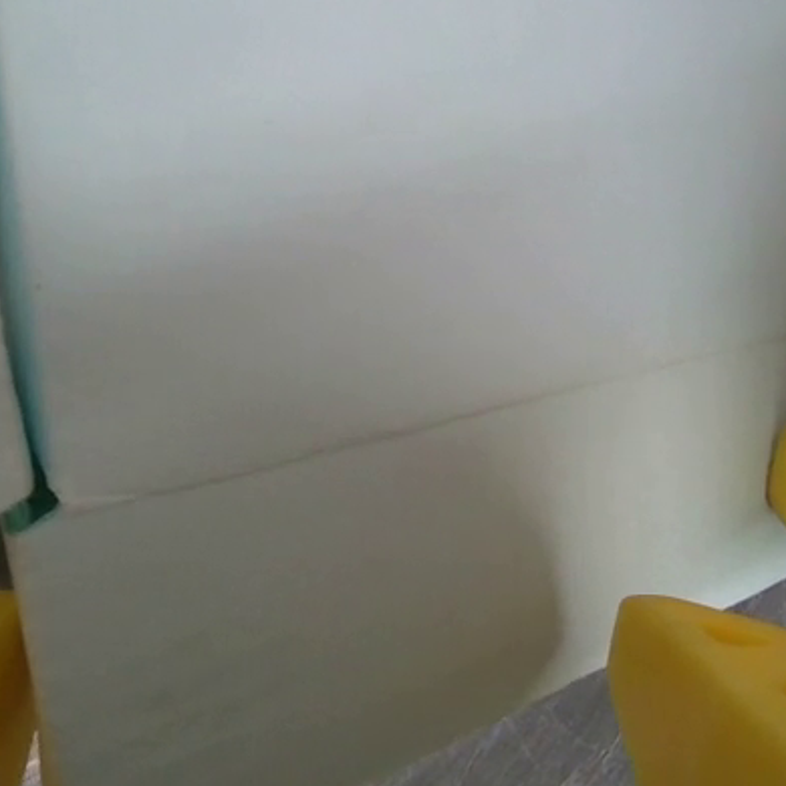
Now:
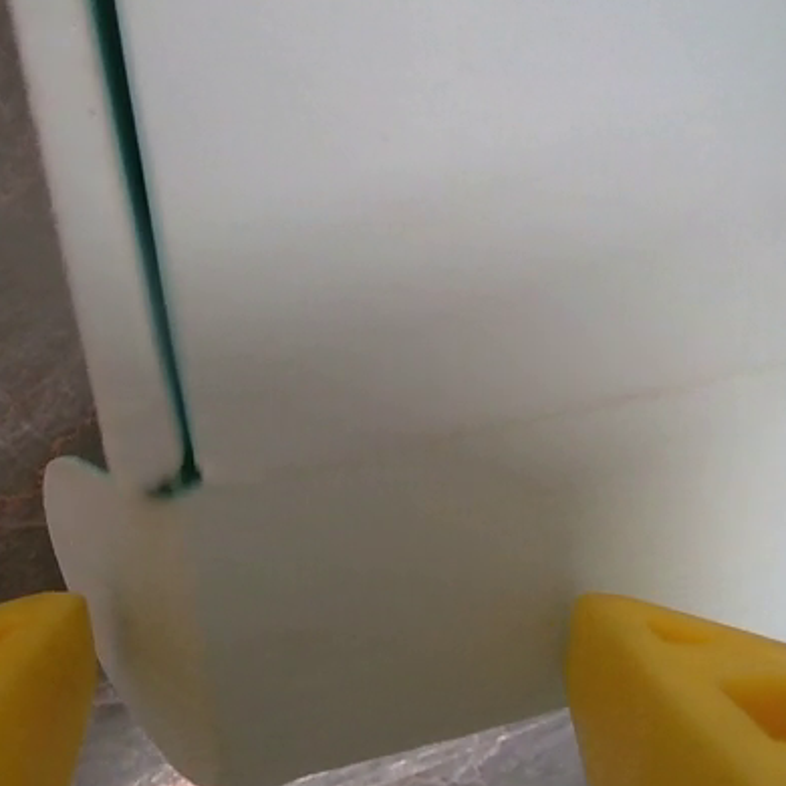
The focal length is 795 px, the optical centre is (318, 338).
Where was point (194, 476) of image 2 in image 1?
moved
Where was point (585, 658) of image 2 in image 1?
on the gripper
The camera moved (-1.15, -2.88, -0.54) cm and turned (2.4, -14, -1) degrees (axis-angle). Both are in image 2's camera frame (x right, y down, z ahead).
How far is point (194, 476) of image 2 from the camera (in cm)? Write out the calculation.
Same point in image 1: it moved, so can't triangulate
Depth ≈ 8.1 cm
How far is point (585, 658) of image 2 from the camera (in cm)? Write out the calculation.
Same point in image 1: it moves with the camera, so can't triangulate
Depth ≈ 8.9 cm
